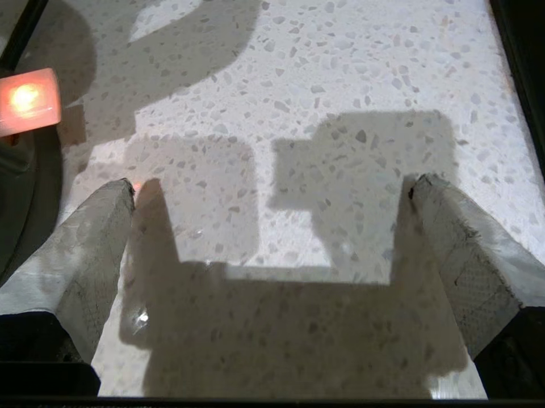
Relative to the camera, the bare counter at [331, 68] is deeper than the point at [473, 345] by 4.6 cm.
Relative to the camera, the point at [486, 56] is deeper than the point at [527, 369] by 6.1 cm.
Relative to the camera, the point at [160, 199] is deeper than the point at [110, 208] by 2.5 cm.
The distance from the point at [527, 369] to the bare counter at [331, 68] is 10.9 cm.
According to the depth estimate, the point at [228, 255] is 12.4 cm from the camera.
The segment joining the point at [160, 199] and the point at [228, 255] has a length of 3.3 cm.
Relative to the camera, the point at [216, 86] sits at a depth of 14.1 cm.
